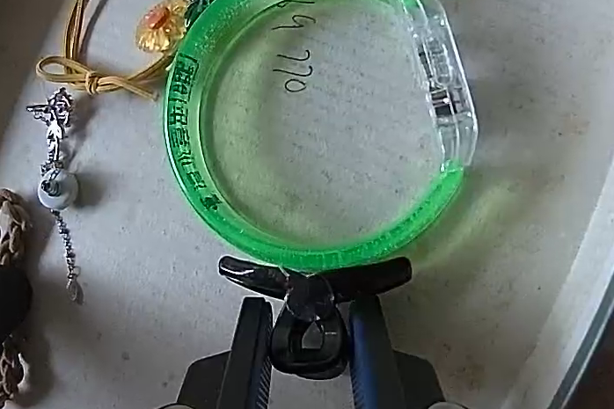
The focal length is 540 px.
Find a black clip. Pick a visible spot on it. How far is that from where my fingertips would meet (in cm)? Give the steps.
Where the fingertips would meet: pixel (310, 328), depth: about 12.9 cm
Black clip: pixel (308, 334), depth: about 11.4 cm
Ahead = object depth - fingertip depth = 11.4 - 12.9 = -1.5 cm
Right of the fingertips: about -0.1 cm
Down from the fingertips: about -0.3 cm
Total distance = sqrt(ahead^2 + right^2 + down^2) = sqrt((-1.5)^2 + (-0.1)^2 + (-0.3)^2) = 1.5 cm
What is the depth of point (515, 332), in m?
0.122
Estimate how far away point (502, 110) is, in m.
0.127
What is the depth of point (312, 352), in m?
0.113
